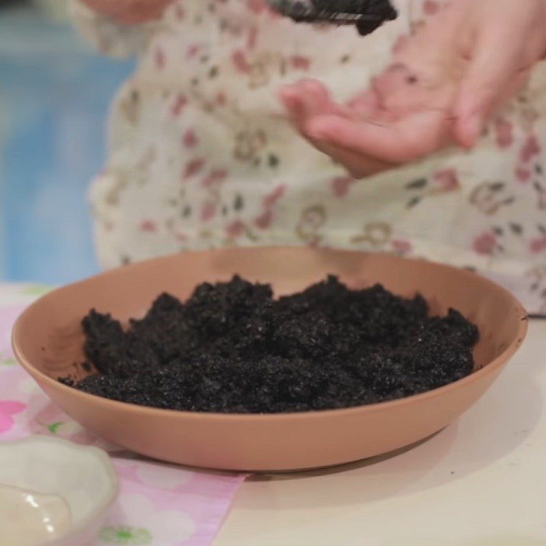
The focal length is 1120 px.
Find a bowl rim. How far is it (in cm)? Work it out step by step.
Position in the image: (294, 413)
Opposite edges: (20, 360), (523, 340)
Apparent size = √((523 - 20)² + (360 - 340)²) = 503 px
Real size ≈ 23.4 cm
Distance from the camera = focal length × real size / apparent size = 1120 × 23.4 / 503 = 52.1 cm
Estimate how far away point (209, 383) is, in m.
0.547
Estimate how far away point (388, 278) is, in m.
0.695
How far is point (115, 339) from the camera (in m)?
0.633
